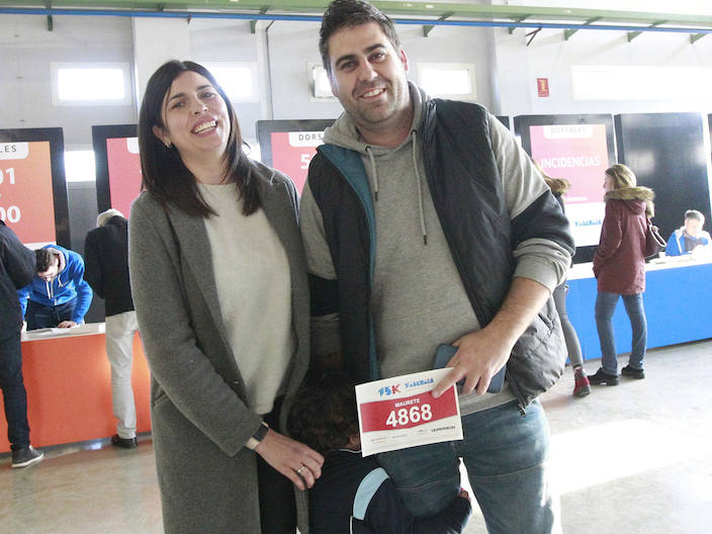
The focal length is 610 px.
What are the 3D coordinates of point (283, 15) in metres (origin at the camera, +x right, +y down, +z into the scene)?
(-0.81, -2.82, 6.82)

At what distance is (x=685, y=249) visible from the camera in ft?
21.5

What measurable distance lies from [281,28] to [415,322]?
23.1ft

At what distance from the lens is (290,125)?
5.97 metres

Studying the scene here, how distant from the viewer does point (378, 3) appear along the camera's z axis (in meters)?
6.47

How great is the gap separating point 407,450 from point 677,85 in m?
9.67

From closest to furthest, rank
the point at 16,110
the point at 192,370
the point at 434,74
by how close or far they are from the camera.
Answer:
the point at 192,370
the point at 16,110
the point at 434,74

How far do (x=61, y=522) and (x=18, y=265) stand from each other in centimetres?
154

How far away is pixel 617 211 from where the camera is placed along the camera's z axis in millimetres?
4292

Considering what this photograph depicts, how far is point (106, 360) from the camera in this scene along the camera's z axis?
12.6 feet

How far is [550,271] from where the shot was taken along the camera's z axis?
3.65 ft

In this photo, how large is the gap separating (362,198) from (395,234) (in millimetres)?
92

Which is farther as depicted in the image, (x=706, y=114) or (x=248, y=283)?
(x=706, y=114)

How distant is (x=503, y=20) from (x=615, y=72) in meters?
2.41

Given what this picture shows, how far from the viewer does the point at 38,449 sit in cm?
383

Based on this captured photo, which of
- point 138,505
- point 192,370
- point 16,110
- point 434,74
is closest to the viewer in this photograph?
point 192,370

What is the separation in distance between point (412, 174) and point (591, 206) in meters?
6.69

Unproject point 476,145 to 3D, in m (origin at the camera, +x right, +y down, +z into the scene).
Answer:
(0.23, -0.23, 1.15)

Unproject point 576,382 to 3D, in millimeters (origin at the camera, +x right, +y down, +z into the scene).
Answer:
(1507, 791, 4164)

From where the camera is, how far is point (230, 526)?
1.11 meters

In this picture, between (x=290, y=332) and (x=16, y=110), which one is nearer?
(x=290, y=332)

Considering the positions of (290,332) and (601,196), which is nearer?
(290,332)

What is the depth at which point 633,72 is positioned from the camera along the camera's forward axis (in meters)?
8.88
